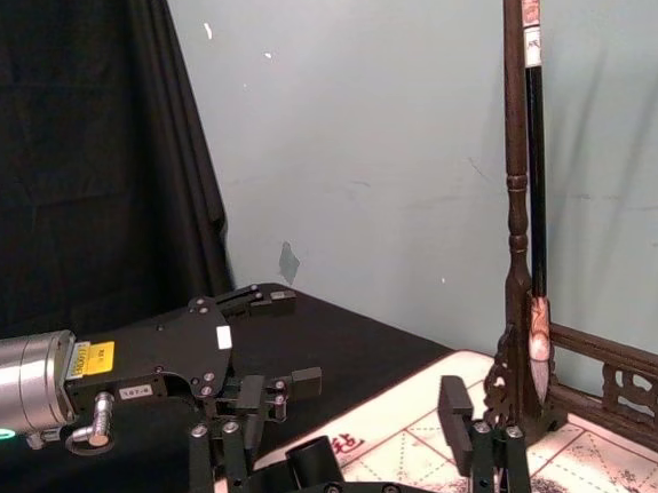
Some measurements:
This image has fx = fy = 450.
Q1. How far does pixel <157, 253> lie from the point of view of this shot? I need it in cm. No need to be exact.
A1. About 93 centimetres

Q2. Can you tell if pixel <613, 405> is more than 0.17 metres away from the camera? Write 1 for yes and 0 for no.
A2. 1

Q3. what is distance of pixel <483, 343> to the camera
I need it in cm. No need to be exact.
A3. About 48 centimetres

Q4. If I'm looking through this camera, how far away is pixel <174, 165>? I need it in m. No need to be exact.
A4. About 0.87 metres

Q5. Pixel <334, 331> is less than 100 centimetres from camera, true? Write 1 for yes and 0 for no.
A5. 1

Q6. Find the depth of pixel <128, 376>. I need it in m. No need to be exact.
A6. About 0.26 metres

